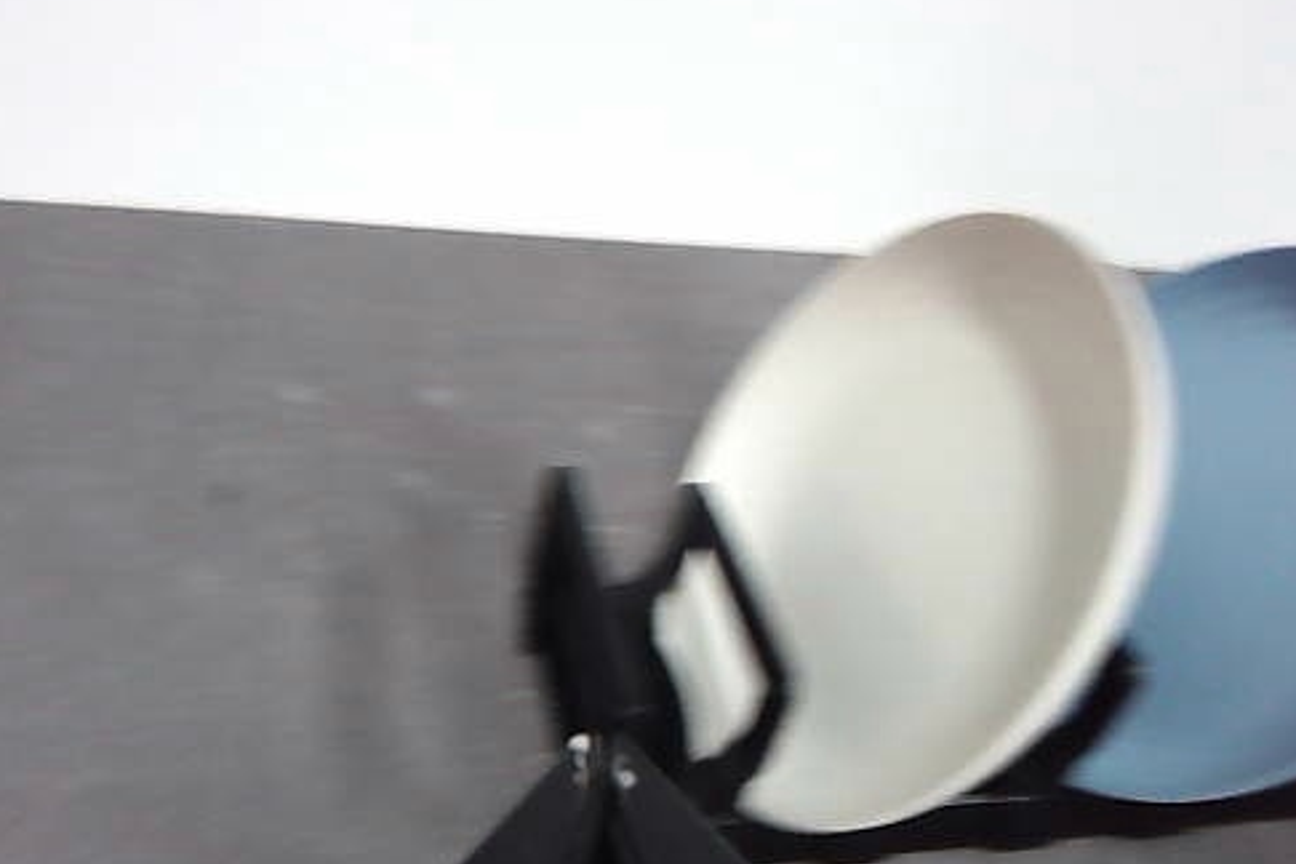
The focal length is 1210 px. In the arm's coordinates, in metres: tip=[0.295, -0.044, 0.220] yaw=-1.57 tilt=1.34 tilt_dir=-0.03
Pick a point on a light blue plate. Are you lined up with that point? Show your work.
Light blue plate: pixel (1284, 628)
Going straight down, the gripper lands: below the image
Offset right in the image ≈ 0.243 m
Offset up in the image ≈ 0.220 m
Image right, in the arm's axes = (cos(yaw), sin(yaw)) = (cos(-1.57), sin(-1.57)) = (0.001, -1.000)
Image up, in the arm's axes = (-sin(yaw), cos(yaw)) = (1.000, 0.001)
Move = offset right × image right + offset up × image up = 0.243 × (0.001, -1.000) + 0.220 × (1.000, 0.001) = (0.220, -0.243) m
New position = tip + move = (0.295, -0.044) + (0.220, -0.243) = (0.515, -0.287) m
Distance to move = √(0.220² + (-0.243)²) = 0.328 m
Lined up (within 0.02 m)? 0.328 ≥ 0.02, so no
